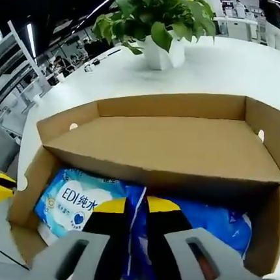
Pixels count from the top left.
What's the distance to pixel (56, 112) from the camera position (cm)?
52.5 cm
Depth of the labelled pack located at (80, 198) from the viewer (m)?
0.152 m
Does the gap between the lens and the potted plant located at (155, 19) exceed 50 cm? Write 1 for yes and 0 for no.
0
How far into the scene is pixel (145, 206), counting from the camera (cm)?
11.5 cm
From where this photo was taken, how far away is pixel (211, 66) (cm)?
32.6 cm
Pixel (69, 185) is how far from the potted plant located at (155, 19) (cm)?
39.9 cm
